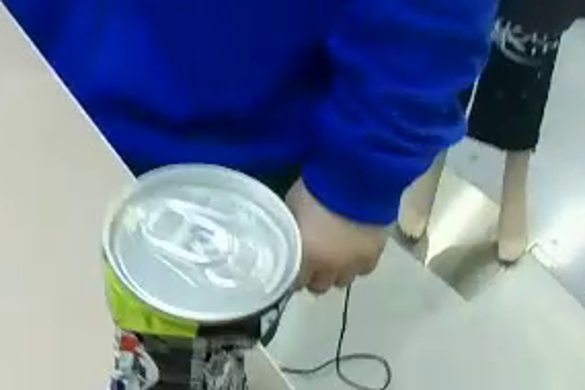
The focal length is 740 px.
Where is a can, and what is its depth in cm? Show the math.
Pixel: (202, 243)
Edges: (112, 321), (275, 323)
Span in pixels = sqrt((275 - 112)^2 + (323 - 321)^2) = 163 px
Physical span: about 4.2 cm
Distance from the camera = focal length * physical span / span in pixels = 740 * 4.2 / 163 = 19.1 cm
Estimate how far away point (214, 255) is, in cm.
18.8
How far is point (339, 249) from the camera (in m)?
0.53
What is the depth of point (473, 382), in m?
1.31
